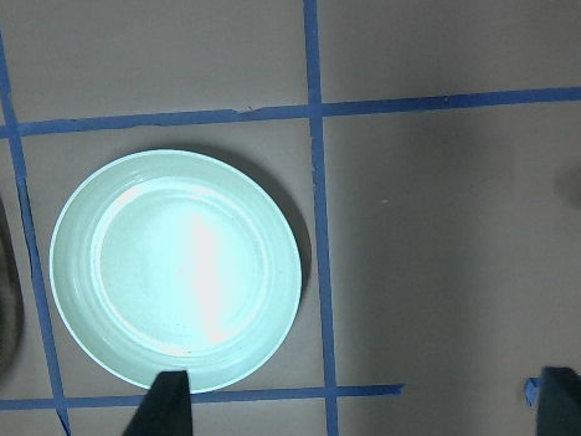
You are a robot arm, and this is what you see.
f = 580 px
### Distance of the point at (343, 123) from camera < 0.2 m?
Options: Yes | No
No

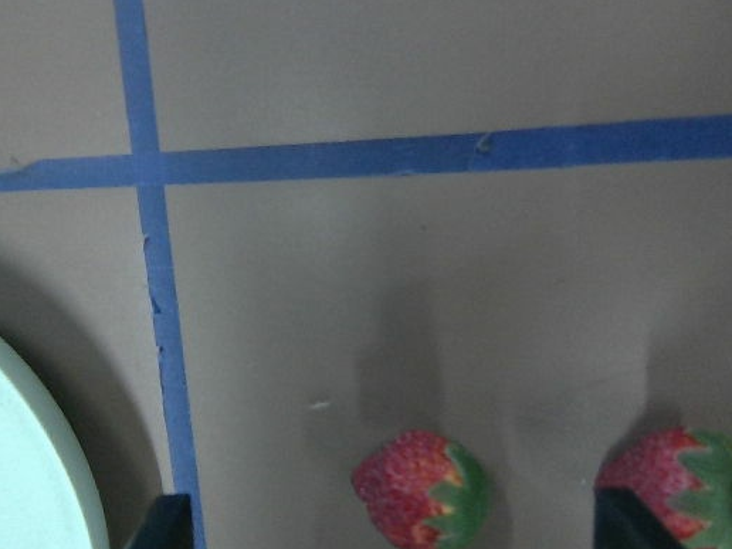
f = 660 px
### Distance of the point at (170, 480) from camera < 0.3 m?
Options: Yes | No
Yes

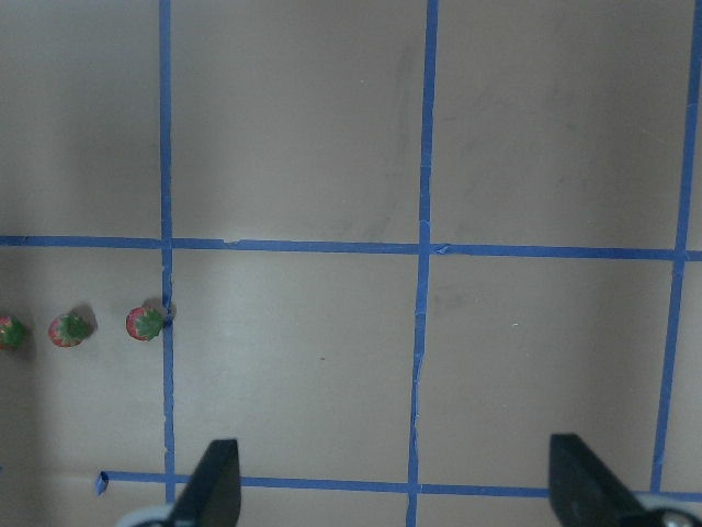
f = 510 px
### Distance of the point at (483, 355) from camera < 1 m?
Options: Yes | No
Yes

